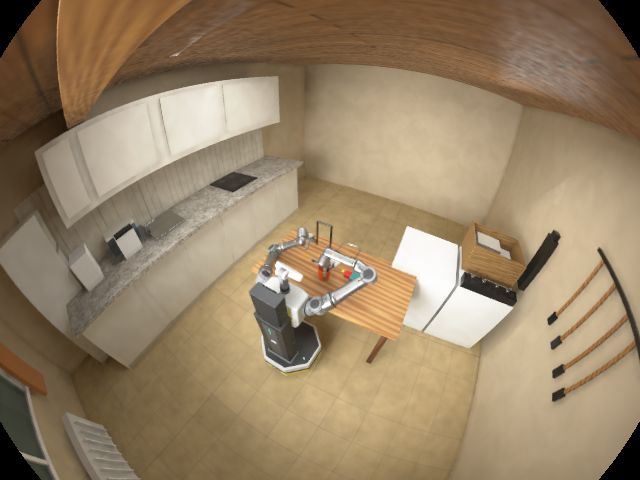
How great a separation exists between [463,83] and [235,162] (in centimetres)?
387.6

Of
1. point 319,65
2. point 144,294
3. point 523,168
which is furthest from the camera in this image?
point 319,65

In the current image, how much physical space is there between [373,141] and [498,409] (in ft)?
14.350

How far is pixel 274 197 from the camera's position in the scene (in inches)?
125.29

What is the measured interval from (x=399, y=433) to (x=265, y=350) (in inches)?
57.95

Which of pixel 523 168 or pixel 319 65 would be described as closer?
pixel 523 168

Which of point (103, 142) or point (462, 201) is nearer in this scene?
point (103, 142)

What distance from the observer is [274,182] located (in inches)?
120.48

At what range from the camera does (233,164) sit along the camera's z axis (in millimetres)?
3033

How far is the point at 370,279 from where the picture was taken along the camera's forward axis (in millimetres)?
1294

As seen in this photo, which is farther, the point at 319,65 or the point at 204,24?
the point at 319,65

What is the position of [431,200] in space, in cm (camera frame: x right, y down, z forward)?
(218.4, -77.4, 392.2)

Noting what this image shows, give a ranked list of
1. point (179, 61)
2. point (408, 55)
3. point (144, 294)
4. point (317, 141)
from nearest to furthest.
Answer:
point (179, 61) → point (408, 55) → point (144, 294) → point (317, 141)

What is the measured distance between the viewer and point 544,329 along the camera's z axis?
980mm

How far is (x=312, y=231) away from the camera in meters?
3.512

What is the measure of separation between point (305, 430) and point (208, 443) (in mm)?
913

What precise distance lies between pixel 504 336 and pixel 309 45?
342.1 cm

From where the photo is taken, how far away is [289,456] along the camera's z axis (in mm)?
1217

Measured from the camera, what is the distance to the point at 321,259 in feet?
4.830

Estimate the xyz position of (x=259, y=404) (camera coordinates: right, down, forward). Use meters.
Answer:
(-0.552, 1.501, 1.582)

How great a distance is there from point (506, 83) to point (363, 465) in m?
3.667

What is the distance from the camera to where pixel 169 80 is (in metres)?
1.648

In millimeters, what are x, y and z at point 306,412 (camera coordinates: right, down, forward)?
(-120, 1536, 1555)
